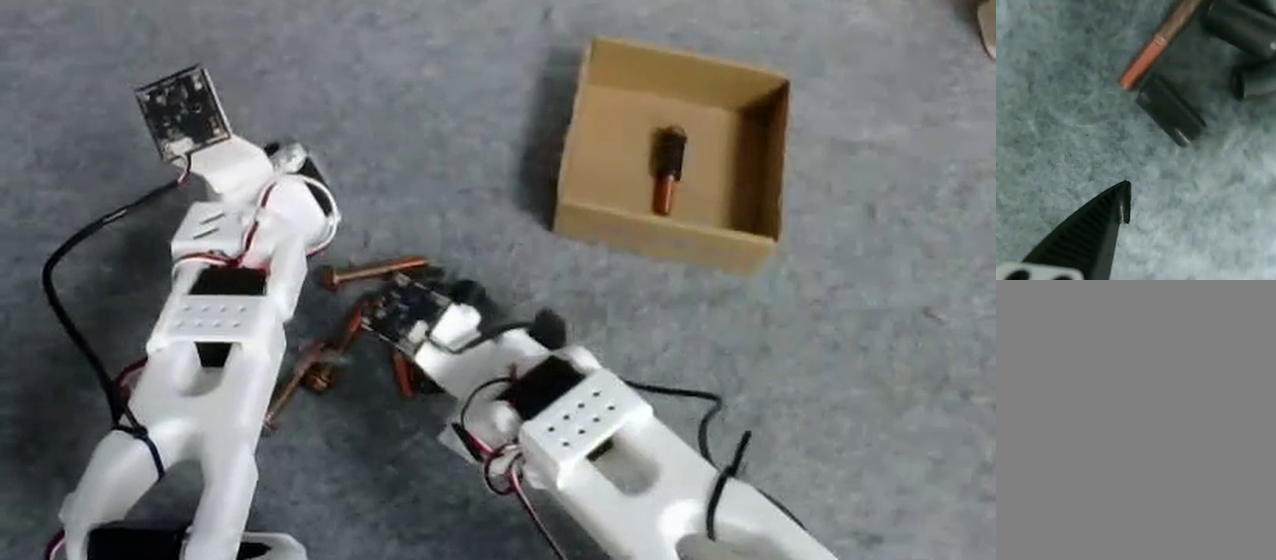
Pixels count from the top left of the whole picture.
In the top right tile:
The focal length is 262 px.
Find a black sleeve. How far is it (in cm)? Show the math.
Location: (1170, 111)
Opposite edges: (1144, 84), (1197, 137)
Size in pixels = sqrt((1197 - 1144)^2 + (137 - 84)^2) = 75 px
Physical size ≈ 3.6 cm
Depth = focal length * physical size / size in pixels = 262 * 3.6 / 75 = 12.6 cm
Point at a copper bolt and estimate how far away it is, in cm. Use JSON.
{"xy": [1159, 41], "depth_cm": 12.4}
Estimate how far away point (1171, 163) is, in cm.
14.2
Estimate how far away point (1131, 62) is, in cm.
13.3
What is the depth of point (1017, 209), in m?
0.140
